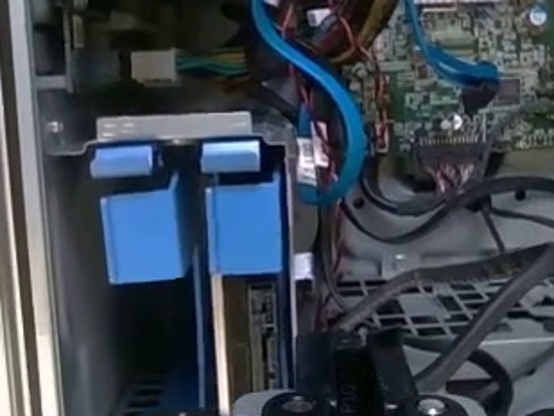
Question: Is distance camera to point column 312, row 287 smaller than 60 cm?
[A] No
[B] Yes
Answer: [B]

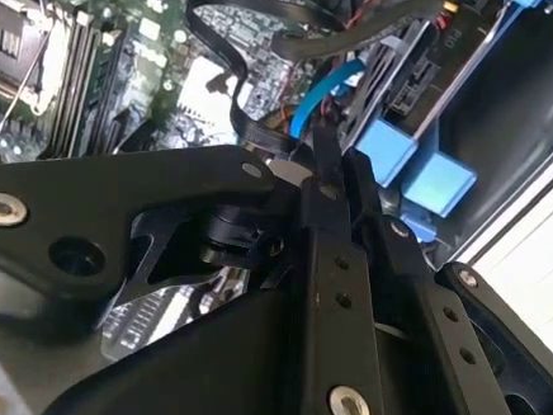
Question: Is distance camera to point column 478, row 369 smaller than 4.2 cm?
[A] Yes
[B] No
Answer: [B]

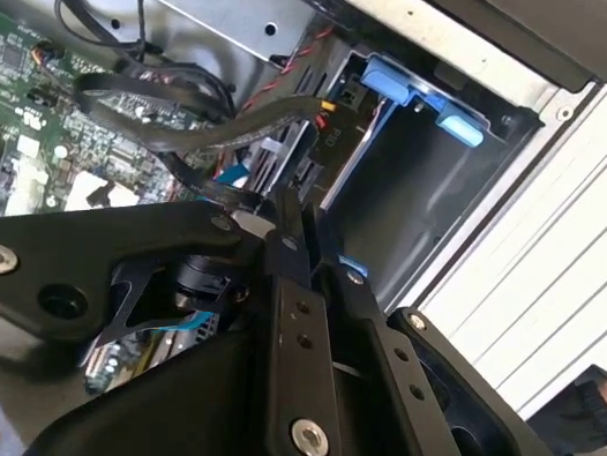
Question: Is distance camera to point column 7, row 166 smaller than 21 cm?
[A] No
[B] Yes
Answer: [A]

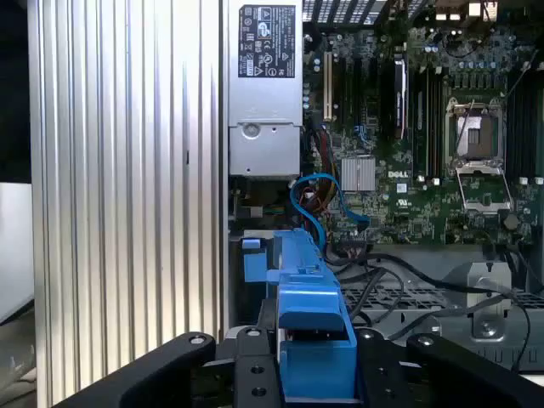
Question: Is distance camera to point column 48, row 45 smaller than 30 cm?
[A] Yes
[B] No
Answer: [B]

